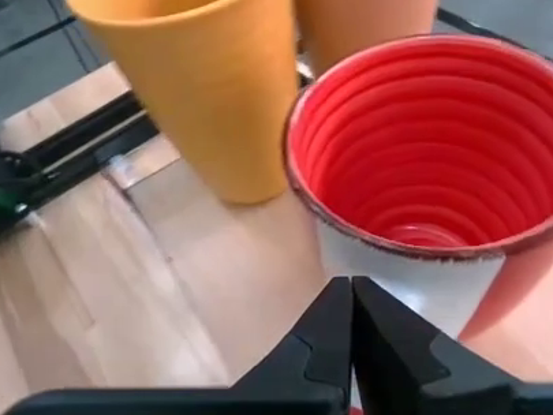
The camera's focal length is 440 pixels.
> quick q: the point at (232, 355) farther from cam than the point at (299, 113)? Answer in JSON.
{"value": true}
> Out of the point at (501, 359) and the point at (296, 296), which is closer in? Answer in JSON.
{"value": "point at (501, 359)"}
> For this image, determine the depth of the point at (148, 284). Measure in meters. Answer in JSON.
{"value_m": 0.421}
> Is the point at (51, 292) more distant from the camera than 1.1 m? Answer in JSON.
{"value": false}
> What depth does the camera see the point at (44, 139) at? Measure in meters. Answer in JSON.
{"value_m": 0.574}
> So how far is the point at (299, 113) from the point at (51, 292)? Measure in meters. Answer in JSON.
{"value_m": 0.392}
